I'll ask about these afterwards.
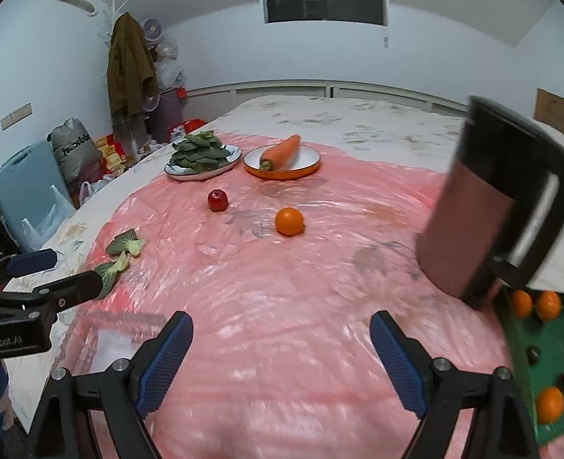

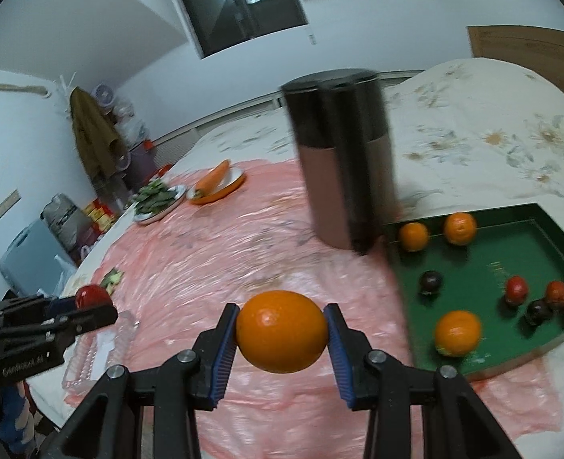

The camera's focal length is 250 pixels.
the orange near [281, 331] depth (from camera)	90 mm
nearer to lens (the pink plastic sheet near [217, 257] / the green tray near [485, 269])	The green tray
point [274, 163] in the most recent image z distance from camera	661 mm
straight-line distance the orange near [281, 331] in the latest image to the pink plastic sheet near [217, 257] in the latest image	326 mm
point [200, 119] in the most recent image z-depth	1995 mm
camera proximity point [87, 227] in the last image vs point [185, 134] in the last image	Point [87, 227] in the last image
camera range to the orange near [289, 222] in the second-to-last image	342 mm
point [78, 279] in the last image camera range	520 mm
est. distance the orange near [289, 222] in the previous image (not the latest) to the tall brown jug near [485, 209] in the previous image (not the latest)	252 mm
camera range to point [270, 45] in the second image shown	1558 mm
